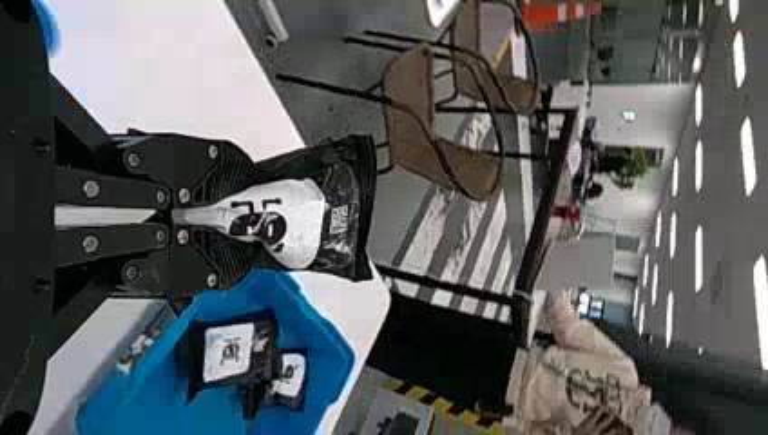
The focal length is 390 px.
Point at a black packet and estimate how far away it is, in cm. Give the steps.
Pixel: (227, 354)
Edges: (178, 365), (276, 339)
Size in the image = sqrt((276 - 178)^2 + (365 - 339)^2) = 101 px
True size: about 11.5 cm
Depth = focal length * true size / size in the image = 390 * 11.5 / 101 = 44.4 cm
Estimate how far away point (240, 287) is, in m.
0.49
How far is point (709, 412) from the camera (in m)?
1.53
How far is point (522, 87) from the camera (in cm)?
208.6
